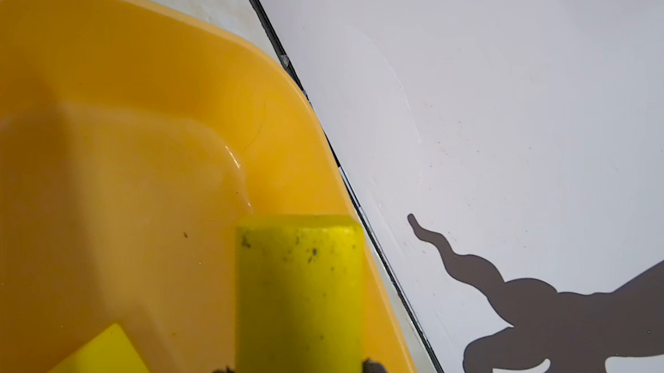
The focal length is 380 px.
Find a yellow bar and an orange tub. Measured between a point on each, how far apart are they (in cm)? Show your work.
Yellow bar: pixel (299, 255), depth ~ 8.6 cm
Orange tub: pixel (125, 128), depth ~ 20.0 cm
Gap in the image plane ~ 9.9 cm
Depth gap = 20.0 - 8.6 = 11.4 cm
Total distance = sqrt(gap in the image plane**2 + depth gap**2) = sqrt(9.9**2 + 11.4**2) = 15.1 cm
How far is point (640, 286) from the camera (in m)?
0.288
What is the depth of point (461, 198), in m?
0.342
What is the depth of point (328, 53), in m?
0.385
